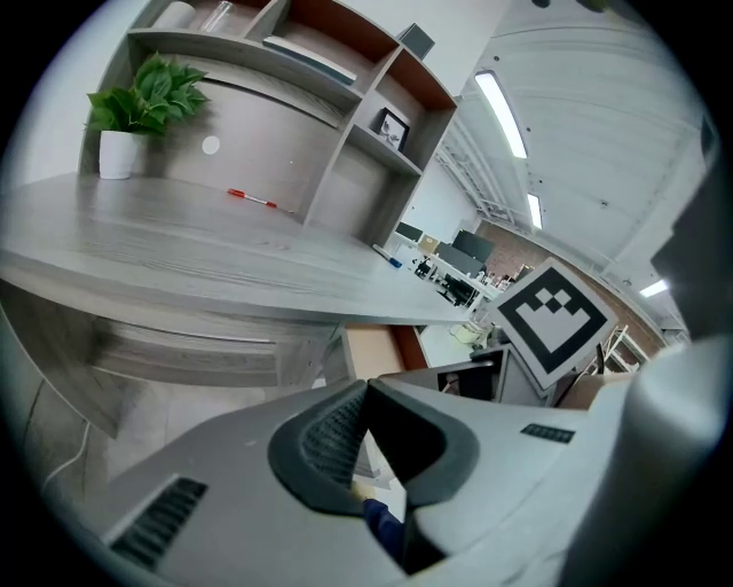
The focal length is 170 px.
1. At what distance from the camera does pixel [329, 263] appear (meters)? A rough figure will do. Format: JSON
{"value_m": 0.25}
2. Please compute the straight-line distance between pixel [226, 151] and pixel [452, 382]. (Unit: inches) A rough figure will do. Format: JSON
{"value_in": 25}
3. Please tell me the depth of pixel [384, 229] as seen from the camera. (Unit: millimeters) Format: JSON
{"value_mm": 543}
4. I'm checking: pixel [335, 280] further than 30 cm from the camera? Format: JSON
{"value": false}
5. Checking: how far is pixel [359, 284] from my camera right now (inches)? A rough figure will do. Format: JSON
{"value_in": 9}
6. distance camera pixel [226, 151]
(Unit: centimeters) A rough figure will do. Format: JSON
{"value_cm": 30}
